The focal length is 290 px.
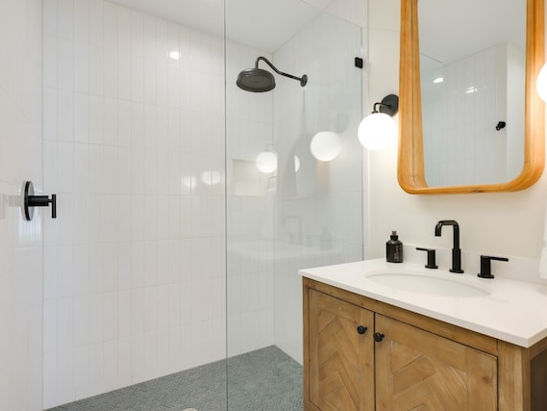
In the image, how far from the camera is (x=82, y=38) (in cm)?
181

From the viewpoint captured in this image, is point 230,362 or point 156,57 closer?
point 230,362

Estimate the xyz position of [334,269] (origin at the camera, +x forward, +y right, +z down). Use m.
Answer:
(1.35, 0.28, 0.30)

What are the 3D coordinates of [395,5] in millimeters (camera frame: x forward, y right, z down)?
(1587, 672, -1100)

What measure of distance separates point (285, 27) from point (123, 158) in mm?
1295

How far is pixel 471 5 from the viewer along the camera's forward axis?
1263 mm

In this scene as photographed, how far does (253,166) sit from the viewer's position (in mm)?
1505

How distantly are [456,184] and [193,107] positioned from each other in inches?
70.0

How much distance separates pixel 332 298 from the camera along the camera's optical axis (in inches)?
46.1

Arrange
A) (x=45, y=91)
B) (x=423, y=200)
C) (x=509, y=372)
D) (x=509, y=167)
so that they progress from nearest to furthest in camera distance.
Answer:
(x=509, y=372)
(x=509, y=167)
(x=423, y=200)
(x=45, y=91)

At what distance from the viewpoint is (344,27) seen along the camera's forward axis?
68.7 inches

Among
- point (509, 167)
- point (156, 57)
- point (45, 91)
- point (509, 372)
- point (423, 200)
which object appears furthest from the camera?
point (156, 57)

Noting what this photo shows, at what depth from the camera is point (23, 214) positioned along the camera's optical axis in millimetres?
1126

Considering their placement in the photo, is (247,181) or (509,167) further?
(247,181)

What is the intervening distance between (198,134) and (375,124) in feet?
4.21

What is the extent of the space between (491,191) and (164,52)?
214 centimetres

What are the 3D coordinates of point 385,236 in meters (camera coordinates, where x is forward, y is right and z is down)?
(1.63, 0.63, 0.17)

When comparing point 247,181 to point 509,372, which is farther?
point 247,181

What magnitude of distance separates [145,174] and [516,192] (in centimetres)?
203

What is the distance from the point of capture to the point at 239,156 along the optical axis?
4.86 ft

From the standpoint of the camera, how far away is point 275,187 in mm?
1552

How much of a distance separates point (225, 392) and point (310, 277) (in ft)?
3.82

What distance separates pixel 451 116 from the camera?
4.36 feet
